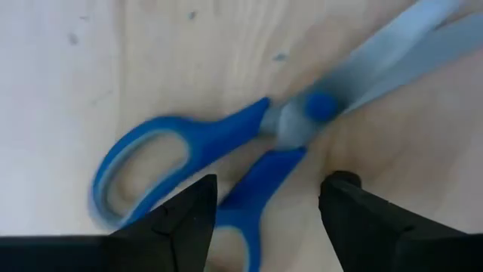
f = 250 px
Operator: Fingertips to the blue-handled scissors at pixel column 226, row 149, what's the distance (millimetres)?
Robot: Around 24 millimetres, I'd say.
